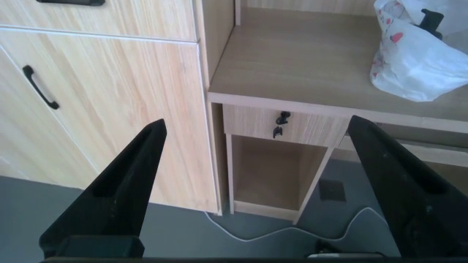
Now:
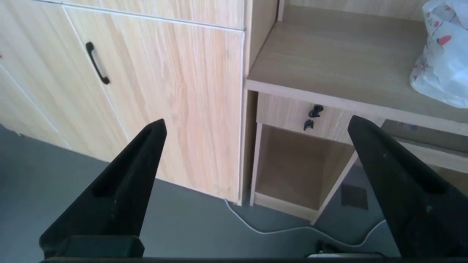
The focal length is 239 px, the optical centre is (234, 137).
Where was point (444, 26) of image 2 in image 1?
[395, 23]
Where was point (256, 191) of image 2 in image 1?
[235, 199]
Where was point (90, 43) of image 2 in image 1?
[28, 67]
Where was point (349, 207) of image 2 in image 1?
[328, 201]
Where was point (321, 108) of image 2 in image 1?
[288, 114]
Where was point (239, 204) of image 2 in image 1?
[219, 214]
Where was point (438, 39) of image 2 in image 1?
[391, 36]
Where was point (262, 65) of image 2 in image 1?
[223, 75]
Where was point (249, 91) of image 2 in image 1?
[213, 104]
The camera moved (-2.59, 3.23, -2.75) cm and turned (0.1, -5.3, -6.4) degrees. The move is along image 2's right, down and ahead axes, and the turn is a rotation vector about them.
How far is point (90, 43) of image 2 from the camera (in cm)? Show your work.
Match in image 1: (28, 67)
Lens distortion: small
With the camera's turn undone = (28, 67) rotated by (-0.1, 5.3, 6.4) degrees = (72, 52)
Shift in x = 72 - 90 = -18 px
Pixels from centre = 72 - 234 = -162 px
Depth = (focal length * move right - pixels from centre * move ahead) / shift = (239 * (-2.59) - (-162) * (-2.75)) / (-18) = (-619.01 - 445.5) / (-18) = -1064.51 / (-18) = 59.1 cm
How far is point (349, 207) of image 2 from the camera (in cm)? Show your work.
Match in image 1: (328, 201)
Lens distortion: small
With the camera's turn undone = (328, 201) rotated by (-0.1, 5.3, 6.4) degrees = (346, 216)
Shift in y = 216 - 207 = 9 px, too small to triangulate
Depth by eye: about 105.8 cm
